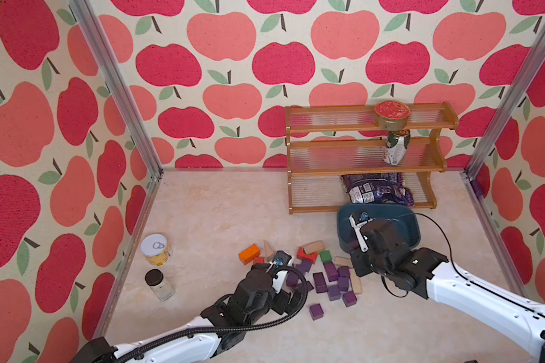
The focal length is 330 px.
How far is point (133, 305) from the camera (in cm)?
91.2
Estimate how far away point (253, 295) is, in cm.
63.4
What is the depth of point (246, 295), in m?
0.631
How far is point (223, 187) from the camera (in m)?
1.184
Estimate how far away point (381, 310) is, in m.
0.908
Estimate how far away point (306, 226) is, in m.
1.089
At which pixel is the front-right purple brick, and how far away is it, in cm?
(350, 298), 89.2 cm
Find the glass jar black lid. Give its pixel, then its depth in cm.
(154, 277), 84.7 cm
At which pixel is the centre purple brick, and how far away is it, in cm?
(320, 284), 93.7 cm
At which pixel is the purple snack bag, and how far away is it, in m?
(381, 188), 1.066 m
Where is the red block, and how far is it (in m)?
(312, 257), 0.988 m
